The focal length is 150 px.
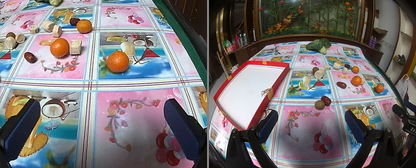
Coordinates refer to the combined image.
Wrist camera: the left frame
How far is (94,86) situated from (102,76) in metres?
0.020

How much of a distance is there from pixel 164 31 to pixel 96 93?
8.34 inches

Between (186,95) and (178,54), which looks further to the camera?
(178,54)

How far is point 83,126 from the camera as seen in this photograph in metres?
0.169

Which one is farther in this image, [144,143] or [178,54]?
[178,54]

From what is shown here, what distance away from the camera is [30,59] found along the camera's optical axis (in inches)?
9.02

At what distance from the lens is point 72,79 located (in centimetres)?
21.5

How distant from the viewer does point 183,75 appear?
0.211m

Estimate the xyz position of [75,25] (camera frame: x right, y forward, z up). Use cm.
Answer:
(-6.4, 30.6, 13.1)

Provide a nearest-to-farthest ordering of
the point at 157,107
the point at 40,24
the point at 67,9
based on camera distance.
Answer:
the point at 157,107 < the point at 40,24 < the point at 67,9

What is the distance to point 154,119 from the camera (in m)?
0.171

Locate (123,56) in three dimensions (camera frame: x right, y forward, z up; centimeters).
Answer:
(2.8, 20.4, 3.9)

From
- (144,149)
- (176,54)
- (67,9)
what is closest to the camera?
(144,149)

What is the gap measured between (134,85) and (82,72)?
0.265ft

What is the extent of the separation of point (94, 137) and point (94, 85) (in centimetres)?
7.7

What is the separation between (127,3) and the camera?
0.388 meters

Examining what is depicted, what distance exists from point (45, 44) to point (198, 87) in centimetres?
29.0

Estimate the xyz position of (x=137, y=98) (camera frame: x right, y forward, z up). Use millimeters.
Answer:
(45, 192, -20)

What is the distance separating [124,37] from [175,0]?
1220 millimetres

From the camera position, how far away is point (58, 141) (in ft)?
0.513

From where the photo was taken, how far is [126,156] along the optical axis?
5.69 inches

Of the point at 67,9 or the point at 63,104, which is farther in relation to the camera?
the point at 67,9

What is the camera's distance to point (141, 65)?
0.228 m
